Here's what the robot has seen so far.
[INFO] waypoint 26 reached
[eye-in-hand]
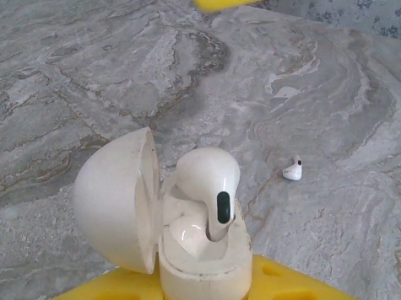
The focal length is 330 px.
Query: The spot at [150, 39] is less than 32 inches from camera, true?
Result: Yes
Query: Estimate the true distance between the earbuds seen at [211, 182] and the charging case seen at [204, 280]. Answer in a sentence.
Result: It comes to 0.9 inches.
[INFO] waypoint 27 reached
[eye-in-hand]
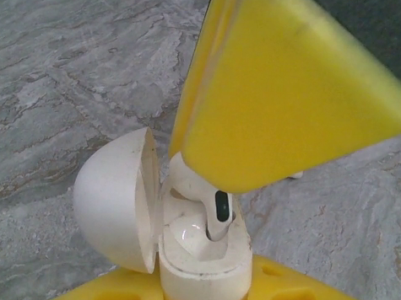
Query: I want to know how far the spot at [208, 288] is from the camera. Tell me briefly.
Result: Close to 2.6 inches.
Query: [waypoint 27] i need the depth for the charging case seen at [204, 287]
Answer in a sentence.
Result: Its depth is about 2.6 inches.
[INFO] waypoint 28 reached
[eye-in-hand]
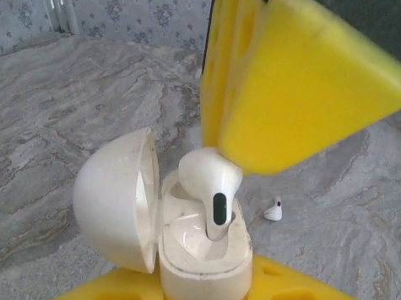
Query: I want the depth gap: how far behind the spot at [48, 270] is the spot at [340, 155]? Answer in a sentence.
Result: That's about 4.7 inches.
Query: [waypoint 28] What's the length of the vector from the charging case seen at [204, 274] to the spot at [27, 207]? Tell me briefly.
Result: About 12.3 inches apart.
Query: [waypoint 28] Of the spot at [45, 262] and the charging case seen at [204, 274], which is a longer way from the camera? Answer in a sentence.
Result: The farther one is the spot at [45, 262].
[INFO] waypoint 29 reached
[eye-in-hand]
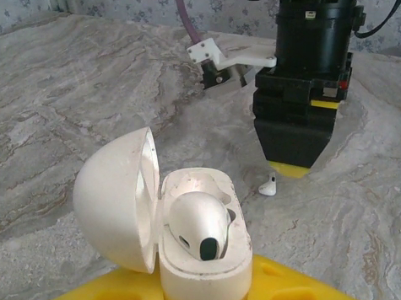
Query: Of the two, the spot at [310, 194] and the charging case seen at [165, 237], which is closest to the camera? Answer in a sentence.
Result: The closer one is the charging case seen at [165, 237].
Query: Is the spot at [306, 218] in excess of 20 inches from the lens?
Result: No
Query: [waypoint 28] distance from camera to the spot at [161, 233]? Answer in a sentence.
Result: Its depth is about 2.9 inches.
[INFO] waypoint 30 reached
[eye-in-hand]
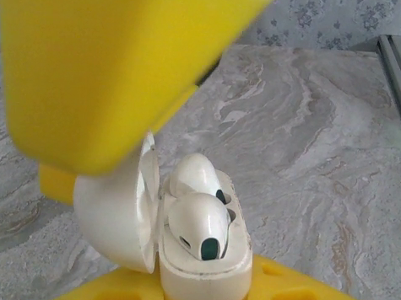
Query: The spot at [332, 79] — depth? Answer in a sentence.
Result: I'd estimate 19.3 inches.
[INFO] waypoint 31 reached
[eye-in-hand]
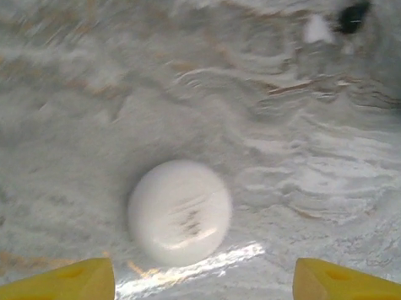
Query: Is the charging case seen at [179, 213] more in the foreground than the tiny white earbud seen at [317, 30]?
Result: Yes
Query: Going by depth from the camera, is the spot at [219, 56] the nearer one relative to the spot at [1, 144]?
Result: No
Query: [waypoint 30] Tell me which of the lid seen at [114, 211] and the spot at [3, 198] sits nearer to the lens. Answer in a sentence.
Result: That would be the lid seen at [114, 211].
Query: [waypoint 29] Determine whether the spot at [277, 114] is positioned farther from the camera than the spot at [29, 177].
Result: No
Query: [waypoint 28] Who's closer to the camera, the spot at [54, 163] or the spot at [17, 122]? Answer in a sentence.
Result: That would be the spot at [54, 163].
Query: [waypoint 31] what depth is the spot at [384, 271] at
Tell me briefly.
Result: Looks like 9.4 inches.
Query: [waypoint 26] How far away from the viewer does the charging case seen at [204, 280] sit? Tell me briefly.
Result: Depth: 2.4 inches.
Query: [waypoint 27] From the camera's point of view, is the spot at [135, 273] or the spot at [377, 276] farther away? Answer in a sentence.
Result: I'd go with the spot at [377, 276].
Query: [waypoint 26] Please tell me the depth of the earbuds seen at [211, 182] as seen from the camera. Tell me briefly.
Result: 3.1 inches or so.
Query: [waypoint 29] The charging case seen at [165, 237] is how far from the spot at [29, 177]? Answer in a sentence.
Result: They're about 12.4 inches apart.
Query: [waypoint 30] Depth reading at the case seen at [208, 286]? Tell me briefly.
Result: About 2.5 inches from the camera.
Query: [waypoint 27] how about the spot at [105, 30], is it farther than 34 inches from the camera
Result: No
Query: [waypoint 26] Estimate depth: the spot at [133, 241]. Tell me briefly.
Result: Depth: 2.5 inches.
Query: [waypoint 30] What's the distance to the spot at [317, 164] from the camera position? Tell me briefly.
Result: Approximately 13.9 inches.
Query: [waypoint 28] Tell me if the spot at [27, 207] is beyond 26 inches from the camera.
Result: No
